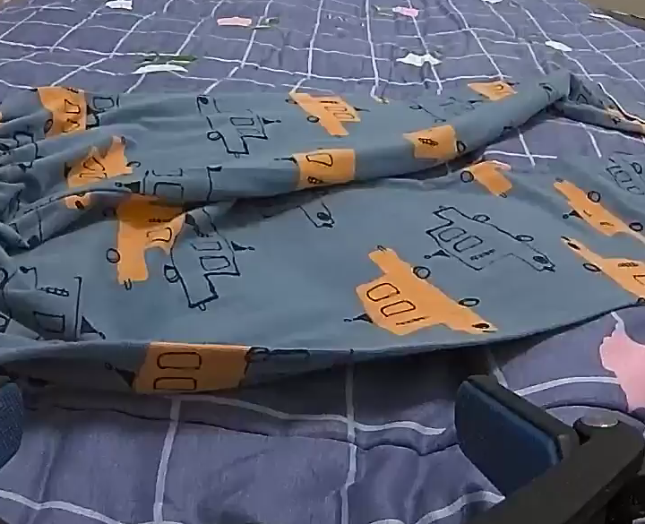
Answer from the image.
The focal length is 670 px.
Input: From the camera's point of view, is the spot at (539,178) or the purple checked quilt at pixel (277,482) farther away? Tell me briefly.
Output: The spot at (539,178) is the farther one.
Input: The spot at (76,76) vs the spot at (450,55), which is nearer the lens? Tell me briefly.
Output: The spot at (76,76) is nearer the lens.
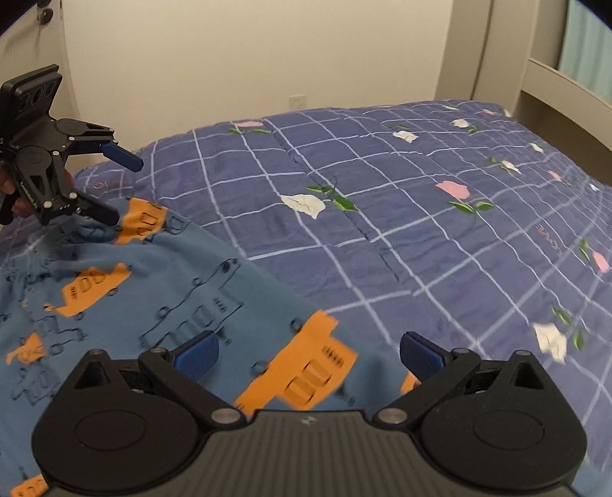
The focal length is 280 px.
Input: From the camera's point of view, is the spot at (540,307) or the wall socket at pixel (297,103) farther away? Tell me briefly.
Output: The wall socket at pixel (297,103) is the farther one.
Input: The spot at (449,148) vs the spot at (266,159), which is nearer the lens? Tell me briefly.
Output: The spot at (266,159) is nearer the lens.
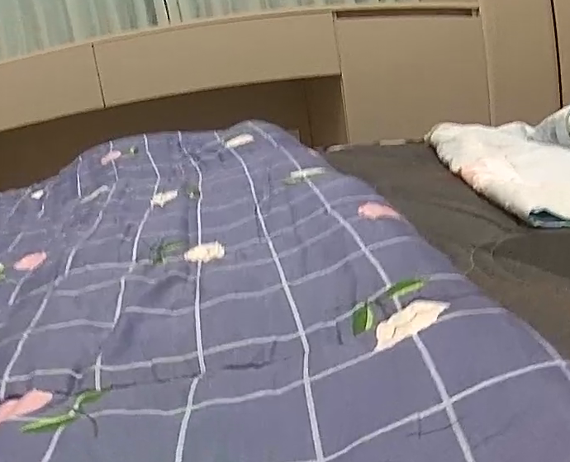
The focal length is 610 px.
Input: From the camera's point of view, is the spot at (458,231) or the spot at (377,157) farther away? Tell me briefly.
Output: The spot at (377,157) is the farther one.
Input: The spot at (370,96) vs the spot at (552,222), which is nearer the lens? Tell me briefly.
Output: The spot at (552,222) is nearer the lens.
